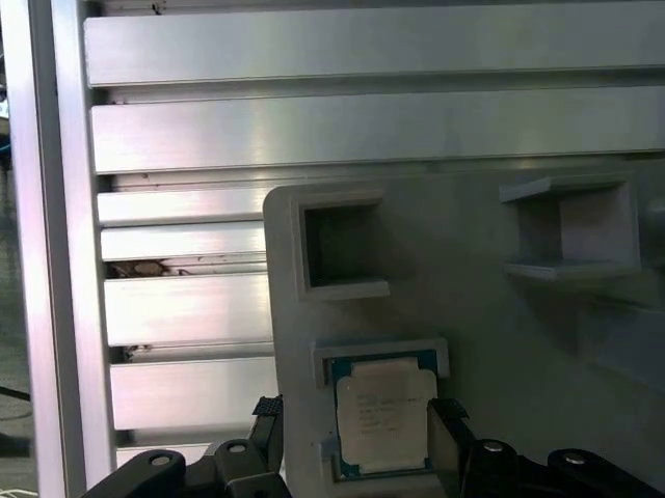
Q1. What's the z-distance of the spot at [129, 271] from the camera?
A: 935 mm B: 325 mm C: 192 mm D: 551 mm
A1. C: 192 mm

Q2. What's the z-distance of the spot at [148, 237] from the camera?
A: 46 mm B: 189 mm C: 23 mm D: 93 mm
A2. B: 189 mm

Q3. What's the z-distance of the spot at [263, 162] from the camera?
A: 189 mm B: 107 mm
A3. A: 189 mm

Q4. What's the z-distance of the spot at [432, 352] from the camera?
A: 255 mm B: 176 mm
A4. B: 176 mm

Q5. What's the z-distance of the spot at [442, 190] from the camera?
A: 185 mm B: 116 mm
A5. A: 185 mm

